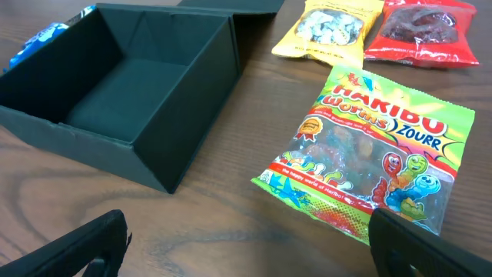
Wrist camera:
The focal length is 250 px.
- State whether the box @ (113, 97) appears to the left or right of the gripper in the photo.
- Left
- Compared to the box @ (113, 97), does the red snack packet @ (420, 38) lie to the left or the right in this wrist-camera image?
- Right
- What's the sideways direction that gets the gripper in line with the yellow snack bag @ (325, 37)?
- Right
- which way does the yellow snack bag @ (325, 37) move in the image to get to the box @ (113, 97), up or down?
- Down
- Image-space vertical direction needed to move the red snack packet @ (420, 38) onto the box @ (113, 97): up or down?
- Down
